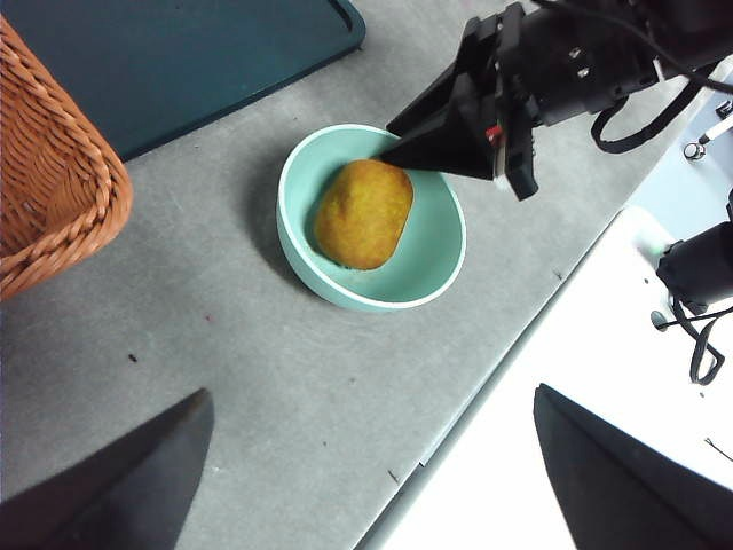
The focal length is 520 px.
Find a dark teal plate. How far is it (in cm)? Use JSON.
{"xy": [173, 59], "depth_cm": 34.5}
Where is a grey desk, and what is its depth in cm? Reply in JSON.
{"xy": [228, 367], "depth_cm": 28.9}
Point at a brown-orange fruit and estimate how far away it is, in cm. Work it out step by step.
Location: (363, 212)
Edges: (345, 265), (379, 162)
Span in pixels = sqrt((379 - 345)^2 + (265 - 162)^2) = 108 px
Physical span: about 6.8 cm
Distance = focal length * physical span / span in pixels = 520 * 6.8 / 108 = 32.7 cm
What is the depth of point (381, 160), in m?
0.34
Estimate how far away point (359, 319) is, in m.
0.34
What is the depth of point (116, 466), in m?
0.09
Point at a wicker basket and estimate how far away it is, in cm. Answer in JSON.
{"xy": [47, 171], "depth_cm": 25.2}
